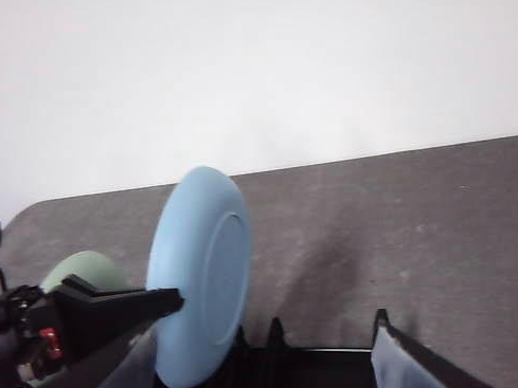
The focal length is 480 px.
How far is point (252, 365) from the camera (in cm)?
54.0
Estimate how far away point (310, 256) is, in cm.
67.2
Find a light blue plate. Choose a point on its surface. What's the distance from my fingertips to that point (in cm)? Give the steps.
Where the fingertips would meet: at (266, 333), depth ≈ 13.4 cm
Light blue plate: at (200, 253), depth ≈ 37.4 cm
Ahead = object depth - fingertip depth = 37.4 - 13.4 = 24.0 cm
Right of the fingertips ≈ -5.2 cm
Down from the fingertips ≈ -1.7 cm
Total distance = √(ahead² + right² + down²) = √(24.0² + (-5.2)² + (-1.7)²) = 24.6 cm
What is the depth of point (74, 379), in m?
0.094
